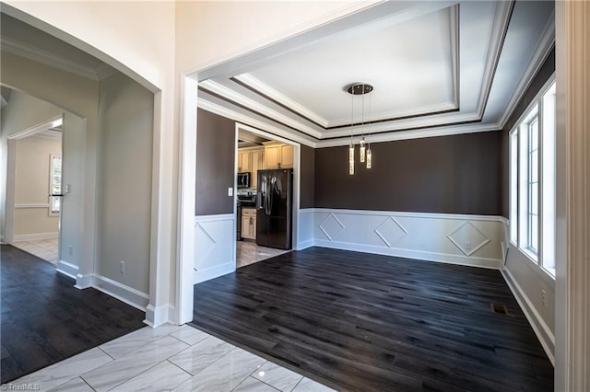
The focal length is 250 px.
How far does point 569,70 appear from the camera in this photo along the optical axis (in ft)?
3.23

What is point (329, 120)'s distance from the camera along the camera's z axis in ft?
16.2

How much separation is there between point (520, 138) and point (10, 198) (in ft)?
30.9

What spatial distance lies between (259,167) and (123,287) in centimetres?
449

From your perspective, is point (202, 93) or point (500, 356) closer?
point (500, 356)

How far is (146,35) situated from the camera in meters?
2.18

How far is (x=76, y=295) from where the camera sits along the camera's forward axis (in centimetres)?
287

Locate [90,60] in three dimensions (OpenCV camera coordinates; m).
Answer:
(-2.34, -1.56, 2.89)

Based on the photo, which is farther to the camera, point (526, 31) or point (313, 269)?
point (313, 269)

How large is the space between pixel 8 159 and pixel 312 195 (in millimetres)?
6631

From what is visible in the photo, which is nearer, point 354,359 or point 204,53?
point 354,359

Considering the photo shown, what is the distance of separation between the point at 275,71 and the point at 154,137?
156 centimetres

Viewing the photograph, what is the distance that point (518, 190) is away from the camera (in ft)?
10.7

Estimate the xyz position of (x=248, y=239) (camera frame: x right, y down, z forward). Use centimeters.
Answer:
(-121, 114, 654)

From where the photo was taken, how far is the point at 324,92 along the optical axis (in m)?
3.61

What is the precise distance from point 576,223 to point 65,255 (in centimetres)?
506

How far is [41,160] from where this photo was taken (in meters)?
6.15

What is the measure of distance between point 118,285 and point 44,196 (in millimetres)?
5445

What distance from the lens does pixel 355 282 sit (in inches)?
137

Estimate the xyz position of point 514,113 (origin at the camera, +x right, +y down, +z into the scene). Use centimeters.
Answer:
(294, -110, 337)

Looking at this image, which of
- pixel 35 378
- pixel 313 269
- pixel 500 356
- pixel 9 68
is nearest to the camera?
pixel 35 378

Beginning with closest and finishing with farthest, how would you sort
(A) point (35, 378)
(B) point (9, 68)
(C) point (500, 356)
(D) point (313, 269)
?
(A) point (35, 378)
(C) point (500, 356)
(B) point (9, 68)
(D) point (313, 269)

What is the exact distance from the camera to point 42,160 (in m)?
6.16
